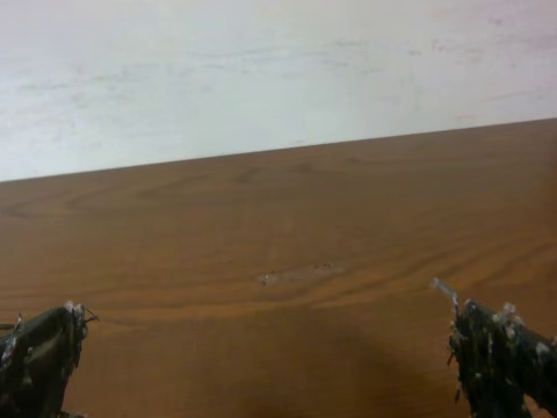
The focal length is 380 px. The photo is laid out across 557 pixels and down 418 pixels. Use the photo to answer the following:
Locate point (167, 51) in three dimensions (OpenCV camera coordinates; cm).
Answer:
(-15.5, -21.9, 51.4)

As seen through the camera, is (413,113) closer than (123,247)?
No

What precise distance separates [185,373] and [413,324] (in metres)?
0.181

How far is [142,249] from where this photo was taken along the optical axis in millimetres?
411

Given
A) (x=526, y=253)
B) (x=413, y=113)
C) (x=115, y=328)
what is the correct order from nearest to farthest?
(x=115, y=328)
(x=526, y=253)
(x=413, y=113)

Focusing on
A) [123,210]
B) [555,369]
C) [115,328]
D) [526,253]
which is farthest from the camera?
[123,210]

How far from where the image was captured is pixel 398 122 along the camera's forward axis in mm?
610

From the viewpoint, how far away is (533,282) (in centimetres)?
33.3

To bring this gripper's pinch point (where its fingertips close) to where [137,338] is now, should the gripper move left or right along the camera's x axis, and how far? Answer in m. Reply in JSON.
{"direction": "left", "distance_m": 0.112}

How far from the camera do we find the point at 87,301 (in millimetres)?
347

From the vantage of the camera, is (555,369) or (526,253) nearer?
(555,369)

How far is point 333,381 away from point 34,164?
0.563 m

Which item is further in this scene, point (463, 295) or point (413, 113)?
point (413, 113)

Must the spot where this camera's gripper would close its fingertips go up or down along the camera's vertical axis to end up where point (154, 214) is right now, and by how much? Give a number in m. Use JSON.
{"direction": "up", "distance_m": 0.028}

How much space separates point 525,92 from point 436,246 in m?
0.393

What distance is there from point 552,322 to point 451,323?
0.074 m

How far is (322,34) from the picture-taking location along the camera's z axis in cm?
52.7

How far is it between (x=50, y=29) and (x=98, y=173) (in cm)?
21.1

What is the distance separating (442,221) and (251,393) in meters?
0.276

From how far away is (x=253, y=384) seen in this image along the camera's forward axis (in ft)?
0.873

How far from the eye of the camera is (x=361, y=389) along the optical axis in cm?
25.9

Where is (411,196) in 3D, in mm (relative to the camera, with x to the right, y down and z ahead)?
(159, -15, 463)

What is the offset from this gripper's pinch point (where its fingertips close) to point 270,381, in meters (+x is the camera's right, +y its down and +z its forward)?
(0.000, 0.088, 0.173)

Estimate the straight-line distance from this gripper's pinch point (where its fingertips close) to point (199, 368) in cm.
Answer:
21.1

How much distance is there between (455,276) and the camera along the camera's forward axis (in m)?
0.345

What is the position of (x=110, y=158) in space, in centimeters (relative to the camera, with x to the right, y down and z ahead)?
(-26.8, -8.1, 58.6)

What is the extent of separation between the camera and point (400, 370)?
10.59 inches
